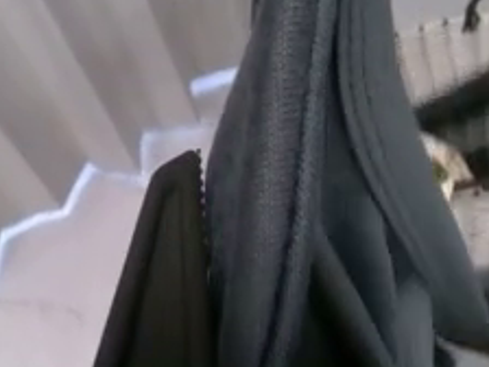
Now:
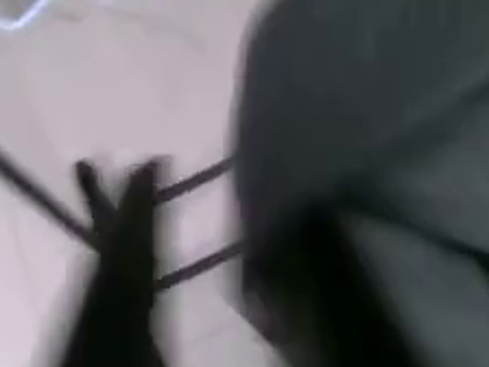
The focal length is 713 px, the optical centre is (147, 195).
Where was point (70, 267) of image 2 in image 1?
out of view
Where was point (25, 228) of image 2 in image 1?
out of view
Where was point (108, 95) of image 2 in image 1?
out of view
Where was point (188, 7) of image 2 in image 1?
[66, 285]
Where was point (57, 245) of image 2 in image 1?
out of view
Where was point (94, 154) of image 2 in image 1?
out of view
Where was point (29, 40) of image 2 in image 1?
out of view
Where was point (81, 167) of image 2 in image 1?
out of view
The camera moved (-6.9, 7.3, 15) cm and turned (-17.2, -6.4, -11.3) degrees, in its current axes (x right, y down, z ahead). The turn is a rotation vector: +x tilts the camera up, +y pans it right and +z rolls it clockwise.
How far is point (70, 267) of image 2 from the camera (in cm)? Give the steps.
Same point in image 1: out of view, so can't triangulate
Depth by eye ≈ 119.4 cm
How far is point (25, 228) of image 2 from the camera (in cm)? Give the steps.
Same point in image 1: out of view, so can't triangulate
Depth by eye ≈ 126.0 cm
